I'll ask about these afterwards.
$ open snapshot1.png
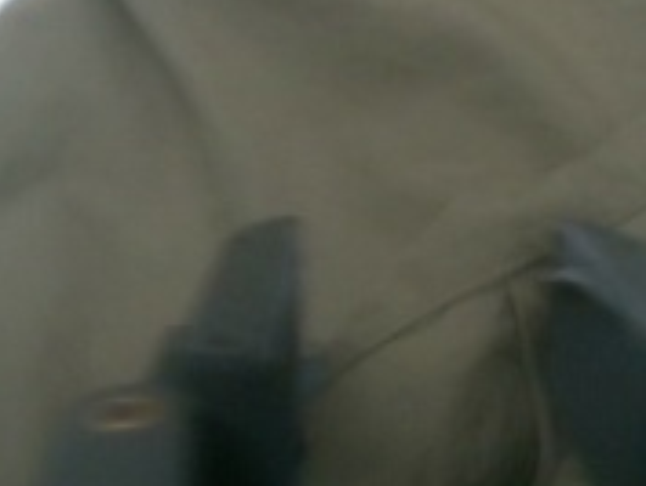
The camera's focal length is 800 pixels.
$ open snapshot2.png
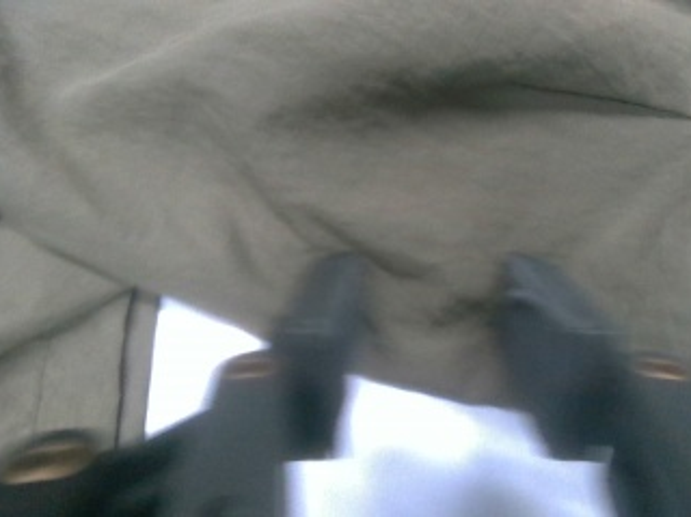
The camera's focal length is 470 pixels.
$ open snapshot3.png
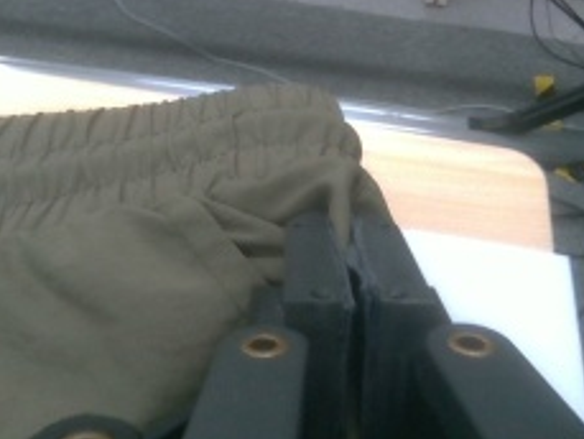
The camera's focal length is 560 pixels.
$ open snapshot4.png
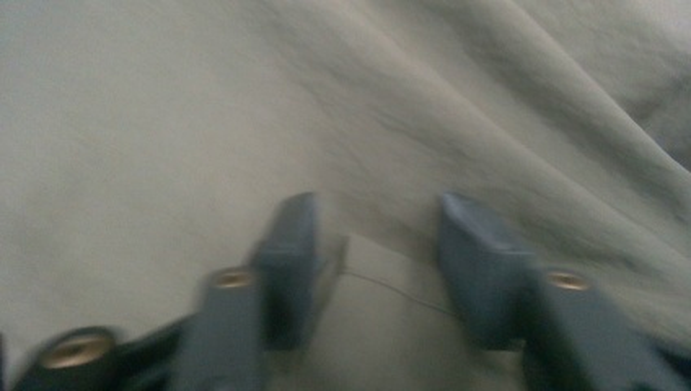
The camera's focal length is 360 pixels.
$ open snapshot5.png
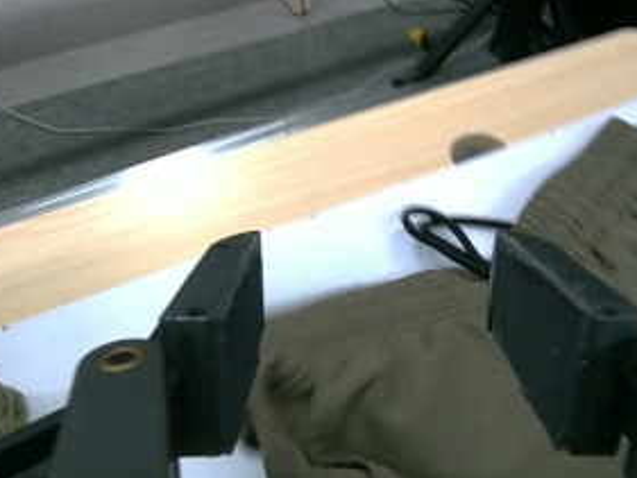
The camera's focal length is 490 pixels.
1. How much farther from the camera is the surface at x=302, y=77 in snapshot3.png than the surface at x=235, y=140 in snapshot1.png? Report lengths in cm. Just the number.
118.3
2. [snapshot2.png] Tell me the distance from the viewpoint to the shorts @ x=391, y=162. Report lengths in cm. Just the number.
10.6
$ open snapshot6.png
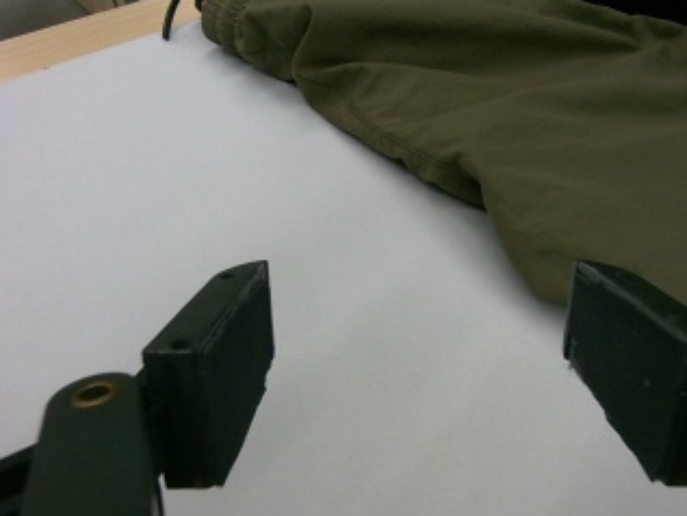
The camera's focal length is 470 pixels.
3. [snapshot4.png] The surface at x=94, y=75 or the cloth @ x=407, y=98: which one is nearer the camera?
cloth @ x=407, y=98
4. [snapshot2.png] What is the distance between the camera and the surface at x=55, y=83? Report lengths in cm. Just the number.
11.7
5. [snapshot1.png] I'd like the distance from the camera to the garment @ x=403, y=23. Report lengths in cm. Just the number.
19.4
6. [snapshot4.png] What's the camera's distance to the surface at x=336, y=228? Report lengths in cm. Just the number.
9.7
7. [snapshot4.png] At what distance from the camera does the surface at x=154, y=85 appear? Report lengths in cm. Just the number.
11.5
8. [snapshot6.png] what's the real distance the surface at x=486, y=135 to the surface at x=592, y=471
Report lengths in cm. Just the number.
18.0
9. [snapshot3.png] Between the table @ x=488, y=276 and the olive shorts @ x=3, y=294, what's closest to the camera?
olive shorts
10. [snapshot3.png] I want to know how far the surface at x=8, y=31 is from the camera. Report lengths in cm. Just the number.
141.8
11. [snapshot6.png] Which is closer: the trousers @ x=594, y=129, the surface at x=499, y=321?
surface at x=499, y=321
